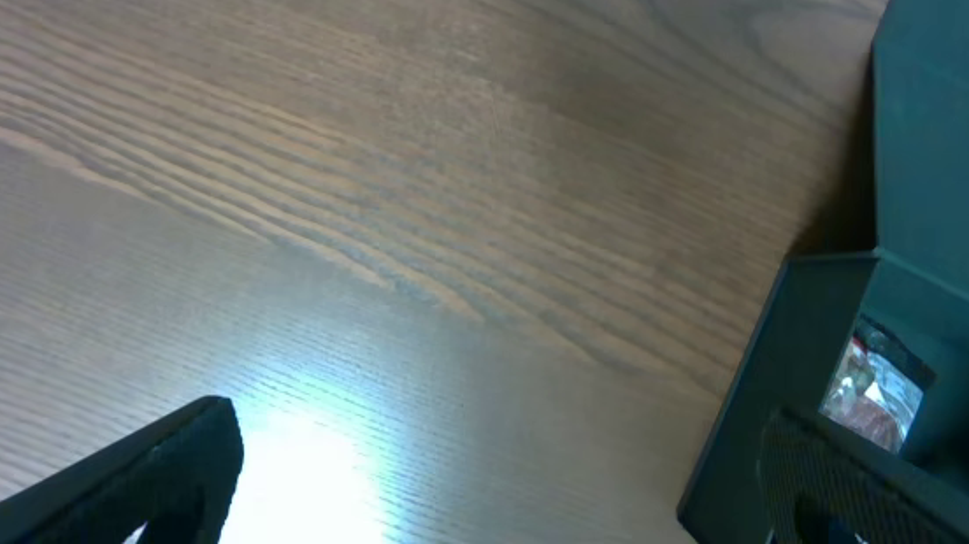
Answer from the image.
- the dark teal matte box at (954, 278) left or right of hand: right
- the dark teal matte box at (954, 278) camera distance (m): 0.29
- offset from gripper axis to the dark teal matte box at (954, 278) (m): 0.24 right and 0.08 down
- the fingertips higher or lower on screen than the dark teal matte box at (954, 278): lower
